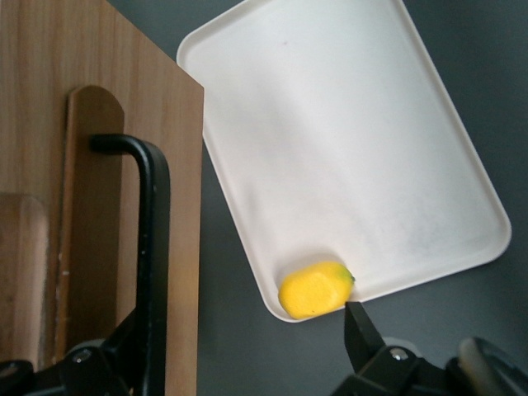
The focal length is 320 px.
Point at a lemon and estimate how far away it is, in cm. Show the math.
Pixel: (314, 290)
Edges: (281, 304), (351, 275)
Span in the image = sqrt((351 - 281)**2 + (304 - 275)**2) = 76 px
True span ~ 7.9 cm
Distance from the camera = focal length * true span / span in the image = 320 * 7.9 / 76 = 33.3 cm
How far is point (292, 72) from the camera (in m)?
0.377
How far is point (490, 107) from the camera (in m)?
0.318
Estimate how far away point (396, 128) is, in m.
0.344
